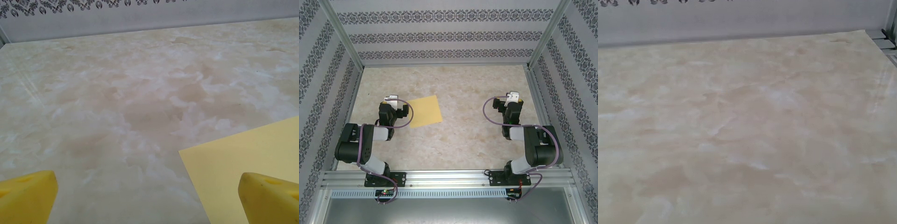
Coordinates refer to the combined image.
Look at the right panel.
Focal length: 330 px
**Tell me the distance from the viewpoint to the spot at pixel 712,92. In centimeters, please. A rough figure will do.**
Roughly 34 cm.

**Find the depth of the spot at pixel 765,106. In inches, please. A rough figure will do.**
It's roughly 13 in from the lens.

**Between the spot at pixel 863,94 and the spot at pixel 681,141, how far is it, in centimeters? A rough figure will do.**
Estimated: 19 cm.

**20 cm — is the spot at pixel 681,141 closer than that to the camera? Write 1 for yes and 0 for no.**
0

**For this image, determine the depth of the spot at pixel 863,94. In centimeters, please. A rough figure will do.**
34 cm from the camera.

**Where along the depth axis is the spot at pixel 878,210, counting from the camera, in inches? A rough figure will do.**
It's about 9 in away.

